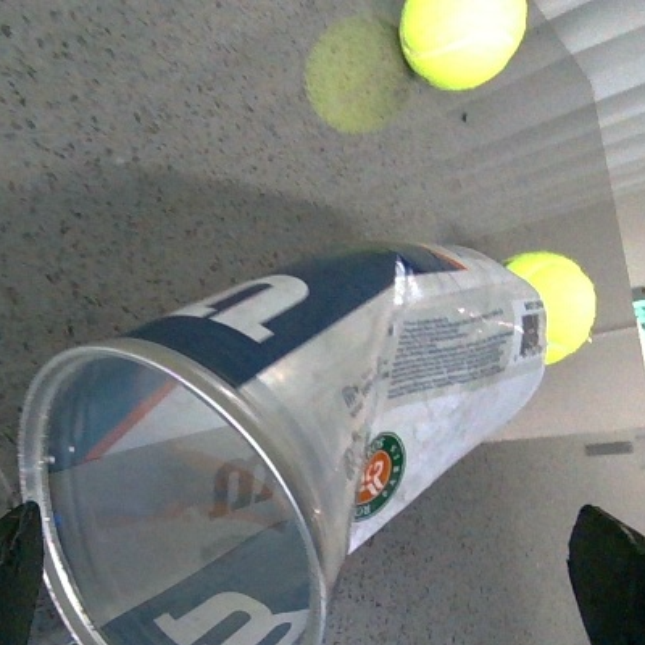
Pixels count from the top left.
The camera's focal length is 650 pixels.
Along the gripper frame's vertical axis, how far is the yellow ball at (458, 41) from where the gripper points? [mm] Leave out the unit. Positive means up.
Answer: 63
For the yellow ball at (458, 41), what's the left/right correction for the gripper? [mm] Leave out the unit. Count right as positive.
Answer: 108
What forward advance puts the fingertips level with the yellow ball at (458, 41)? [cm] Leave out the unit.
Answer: 31
